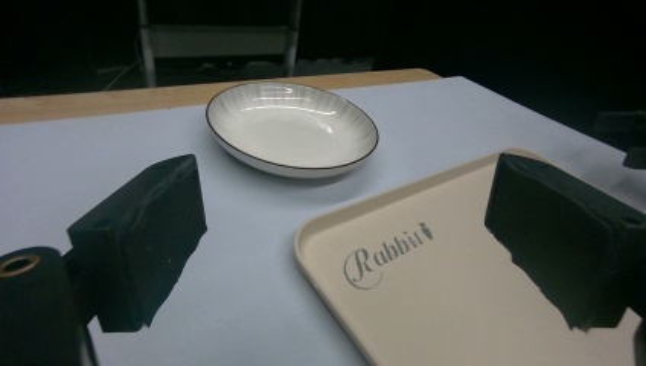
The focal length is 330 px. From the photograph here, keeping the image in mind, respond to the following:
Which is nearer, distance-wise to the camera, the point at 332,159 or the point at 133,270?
the point at 133,270

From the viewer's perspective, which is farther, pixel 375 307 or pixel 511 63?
pixel 511 63

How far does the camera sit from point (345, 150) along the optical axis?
38.1cm

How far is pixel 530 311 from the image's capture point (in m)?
0.247

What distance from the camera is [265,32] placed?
175.7cm

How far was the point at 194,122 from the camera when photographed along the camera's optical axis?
367mm

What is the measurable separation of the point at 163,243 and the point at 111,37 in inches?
71.42

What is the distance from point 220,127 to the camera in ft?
1.136

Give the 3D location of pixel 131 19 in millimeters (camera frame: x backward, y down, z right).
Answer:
(-1476, -739, -861)

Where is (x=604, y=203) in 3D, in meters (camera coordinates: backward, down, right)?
(-0.067, 0.004, 0.058)

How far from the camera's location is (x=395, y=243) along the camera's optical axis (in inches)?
10.85

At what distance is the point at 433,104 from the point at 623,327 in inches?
15.90

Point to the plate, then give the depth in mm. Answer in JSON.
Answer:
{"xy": [293, 127], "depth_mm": 404}

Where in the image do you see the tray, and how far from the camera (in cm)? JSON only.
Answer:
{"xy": [457, 305], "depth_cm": 23.7}

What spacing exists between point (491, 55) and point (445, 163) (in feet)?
2.382

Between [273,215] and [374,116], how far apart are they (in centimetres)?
26.2

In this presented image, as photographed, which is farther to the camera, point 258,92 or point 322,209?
point 258,92

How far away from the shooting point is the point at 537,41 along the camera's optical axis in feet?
2.721

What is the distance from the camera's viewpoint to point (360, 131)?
38.5 cm
